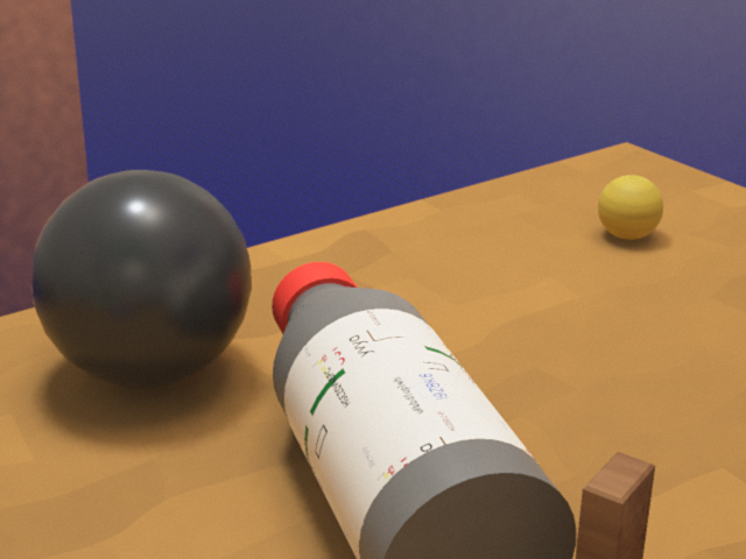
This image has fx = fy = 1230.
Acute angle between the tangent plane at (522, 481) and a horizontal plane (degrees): 89
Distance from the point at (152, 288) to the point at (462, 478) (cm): 13
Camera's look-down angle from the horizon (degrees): 26
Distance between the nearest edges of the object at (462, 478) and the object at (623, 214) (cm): 15
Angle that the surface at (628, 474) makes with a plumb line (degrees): 90
